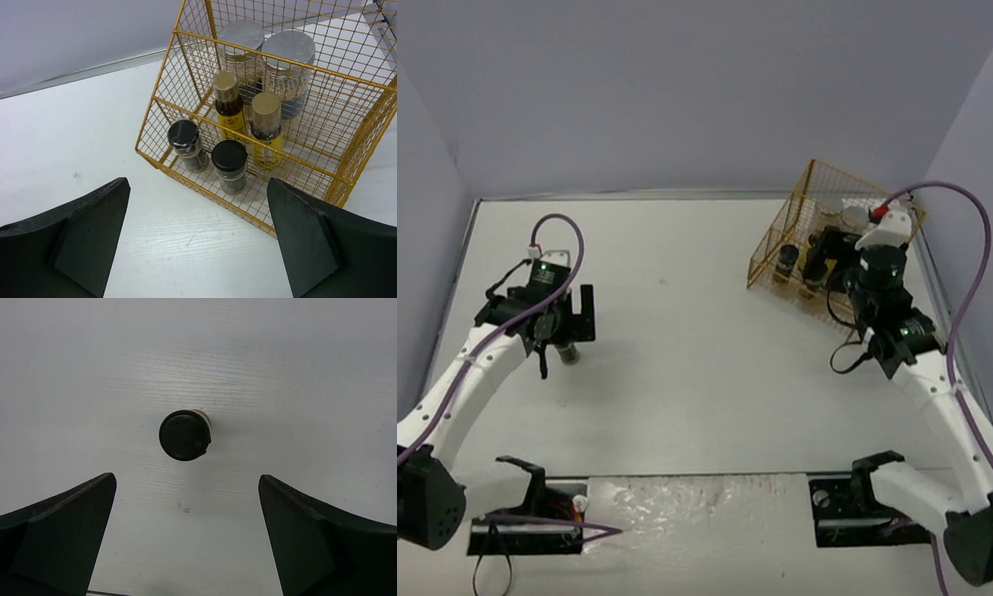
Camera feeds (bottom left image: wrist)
The distance from the camera to the point at (x=111, y=565) exceeds that to the white table at (x=297, y=372) by 2.2 in.
The distance from the camera to the point at (x=307, y=580) exceeds that to the point at (x=342, y=566) by 0.8 in.
The point at (x=99, y=446) appears at a camera distance of 11.9 in.
